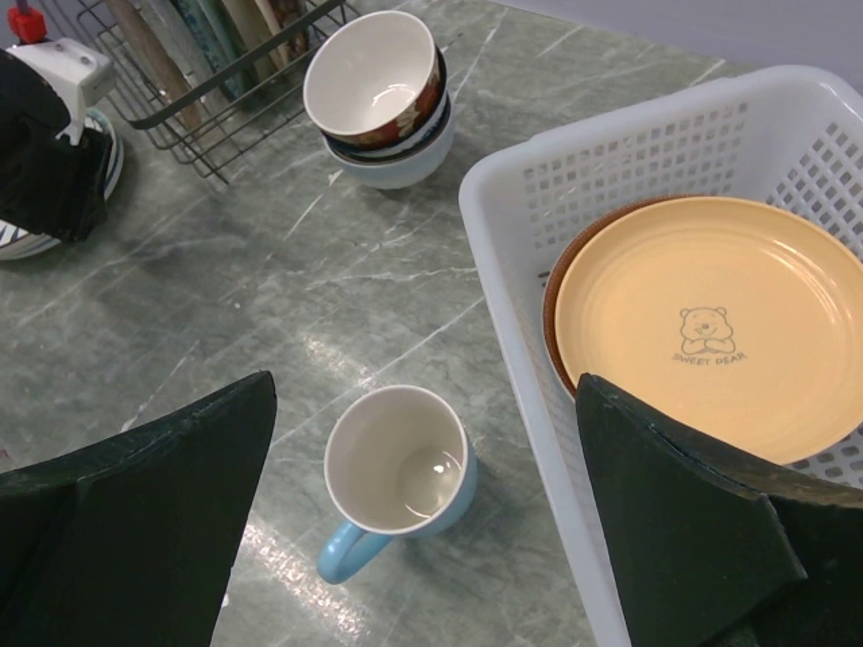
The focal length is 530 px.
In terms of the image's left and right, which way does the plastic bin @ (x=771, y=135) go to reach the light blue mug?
left
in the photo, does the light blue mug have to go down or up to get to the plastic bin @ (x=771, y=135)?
up
